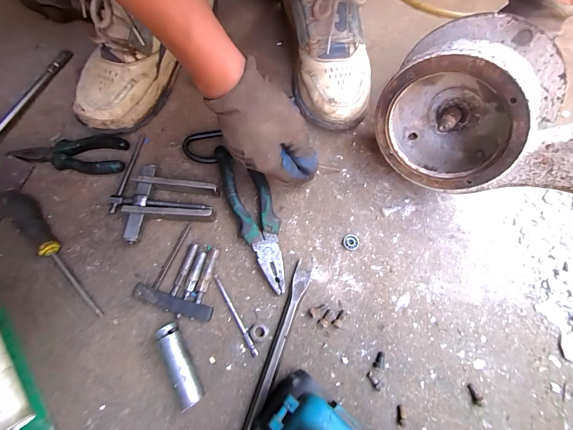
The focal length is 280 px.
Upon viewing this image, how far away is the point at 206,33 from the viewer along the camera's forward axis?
0.238 meters

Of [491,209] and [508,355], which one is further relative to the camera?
[491,209]

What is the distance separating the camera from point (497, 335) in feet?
1.043

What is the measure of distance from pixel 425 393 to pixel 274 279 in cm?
20.1

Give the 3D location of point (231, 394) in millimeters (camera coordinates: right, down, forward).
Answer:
(-57, 188, 302)

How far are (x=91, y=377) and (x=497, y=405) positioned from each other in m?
0.430

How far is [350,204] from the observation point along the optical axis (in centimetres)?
36.8

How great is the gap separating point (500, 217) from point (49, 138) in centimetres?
61.9

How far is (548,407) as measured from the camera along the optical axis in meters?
0.296

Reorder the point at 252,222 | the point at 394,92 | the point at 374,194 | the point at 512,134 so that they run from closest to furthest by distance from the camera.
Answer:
the point at 512,134, the point at 394,92, the point at 252,222, the point at 374,194

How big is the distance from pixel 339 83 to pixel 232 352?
355mm

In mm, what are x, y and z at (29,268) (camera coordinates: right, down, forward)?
(-302, 62, 343)

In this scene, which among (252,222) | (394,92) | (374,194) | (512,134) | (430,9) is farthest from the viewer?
(430,9)

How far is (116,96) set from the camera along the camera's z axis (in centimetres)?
36.0

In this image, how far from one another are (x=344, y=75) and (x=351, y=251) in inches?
9.09

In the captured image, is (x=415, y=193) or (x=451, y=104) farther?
(x=415, y=193)

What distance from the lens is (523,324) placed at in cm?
32.2

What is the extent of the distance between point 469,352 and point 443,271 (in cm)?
9.0

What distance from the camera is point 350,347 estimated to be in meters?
0.315

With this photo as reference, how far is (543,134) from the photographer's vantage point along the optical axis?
0.255 m

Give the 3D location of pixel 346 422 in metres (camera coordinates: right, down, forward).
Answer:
(0.048, 0.164, 0.226)

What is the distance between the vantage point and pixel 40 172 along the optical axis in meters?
0.383

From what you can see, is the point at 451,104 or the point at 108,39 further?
the point at 108,39
